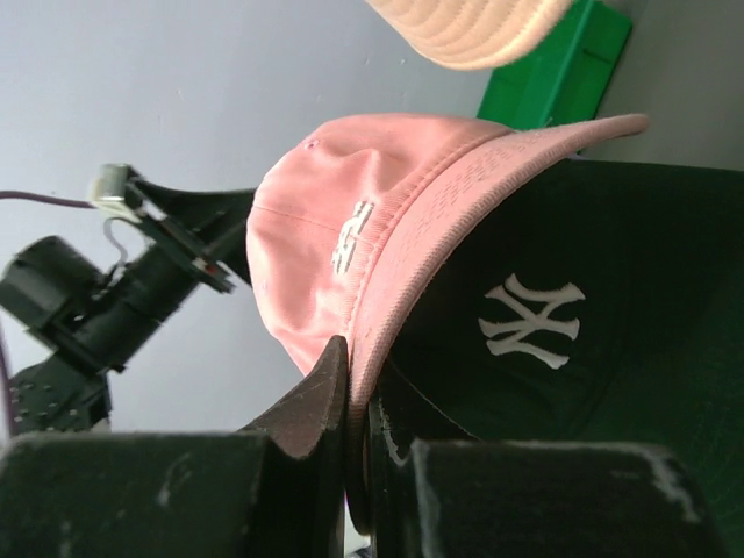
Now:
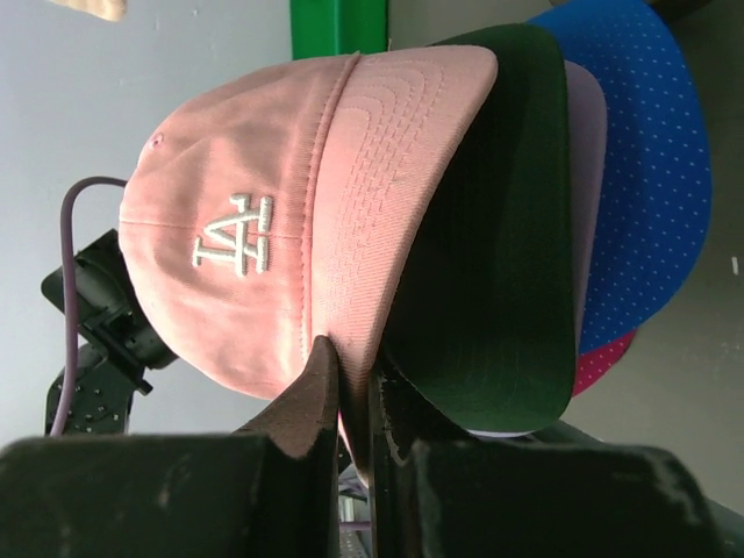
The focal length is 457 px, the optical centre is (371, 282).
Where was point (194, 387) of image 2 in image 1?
[273, 390]
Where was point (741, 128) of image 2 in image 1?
out of view
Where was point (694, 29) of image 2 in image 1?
out of view
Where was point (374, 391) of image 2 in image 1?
on the gripper
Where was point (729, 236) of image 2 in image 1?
out of view
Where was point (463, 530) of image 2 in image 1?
on the gripper
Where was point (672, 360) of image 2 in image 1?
out of view
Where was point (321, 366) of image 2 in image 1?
on the gripper
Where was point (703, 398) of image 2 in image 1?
out of view
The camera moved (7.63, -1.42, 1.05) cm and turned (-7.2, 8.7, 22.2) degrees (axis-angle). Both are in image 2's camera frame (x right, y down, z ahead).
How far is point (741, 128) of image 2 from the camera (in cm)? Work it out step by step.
In image 1: out of view, so can't triangulate
Estimated depth ≈ 18.5 cm
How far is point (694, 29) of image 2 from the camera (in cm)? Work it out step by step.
In image 1: out of view, so can't triangulate
Estimated depth ≈ 19.6 cm
